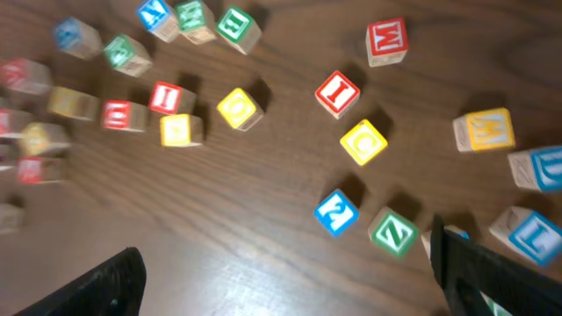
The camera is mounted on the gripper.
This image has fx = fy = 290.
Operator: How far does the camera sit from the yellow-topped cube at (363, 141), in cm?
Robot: It's 24.8cm away.
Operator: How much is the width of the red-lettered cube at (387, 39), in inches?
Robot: Around 1.3in, I'd say.
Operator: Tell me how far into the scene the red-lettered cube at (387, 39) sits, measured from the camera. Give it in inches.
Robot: I'd say 9.7in.
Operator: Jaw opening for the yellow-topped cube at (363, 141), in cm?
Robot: Approximately 3.1cm.
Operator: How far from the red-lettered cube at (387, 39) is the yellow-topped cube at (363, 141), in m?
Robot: 0.091m
